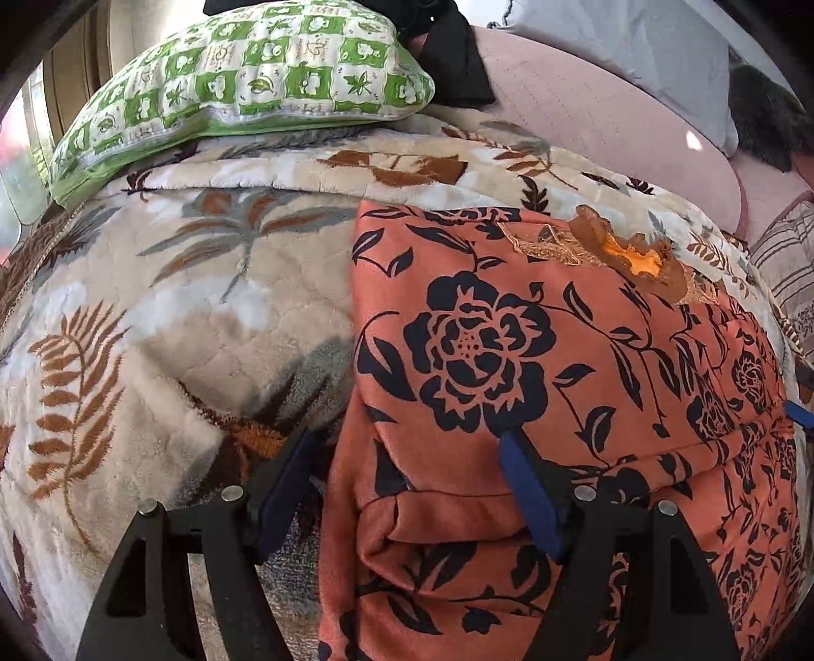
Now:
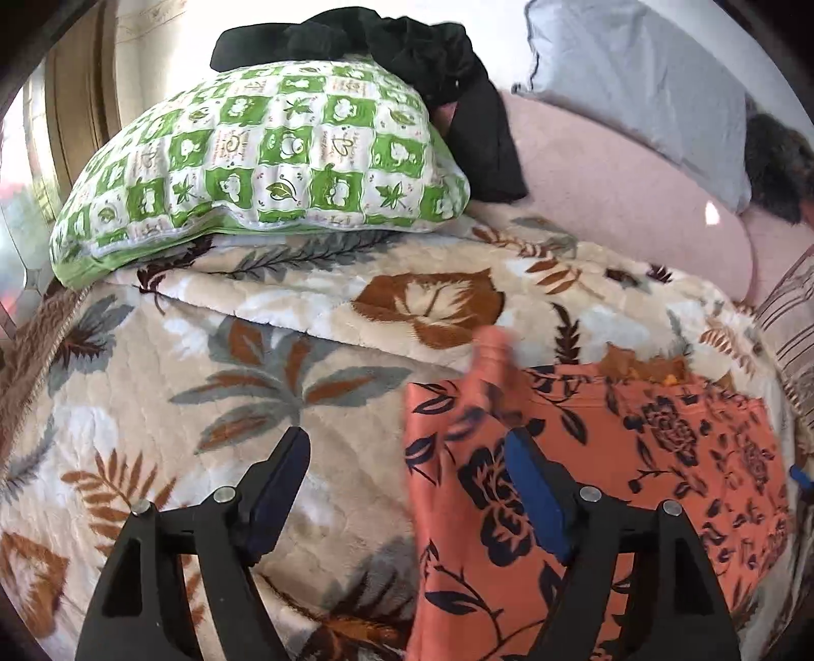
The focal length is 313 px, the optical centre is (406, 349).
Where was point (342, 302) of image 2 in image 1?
[307, 158]
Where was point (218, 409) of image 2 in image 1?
[180, 248]
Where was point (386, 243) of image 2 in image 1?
[357, 136]
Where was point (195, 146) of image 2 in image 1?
[188, 59]
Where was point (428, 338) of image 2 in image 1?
[385, 178]
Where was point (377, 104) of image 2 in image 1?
[347, 19]
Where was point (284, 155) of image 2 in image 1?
[264, 58]
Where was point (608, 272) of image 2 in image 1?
[583, 174]
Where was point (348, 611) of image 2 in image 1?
[265, 423]
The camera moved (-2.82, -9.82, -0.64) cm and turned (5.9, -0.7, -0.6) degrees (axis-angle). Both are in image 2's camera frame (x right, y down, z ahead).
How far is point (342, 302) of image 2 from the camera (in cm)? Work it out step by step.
Match in image 1: (307, 158)
Lens distortion: too large to triangulate
Depth by eye ≈ 23.6 cm
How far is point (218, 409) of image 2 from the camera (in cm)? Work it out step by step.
Match in image 1: (180, 248)
Lens distortion: too large to triangulate
Depth by eye ≈ 18.9 cm
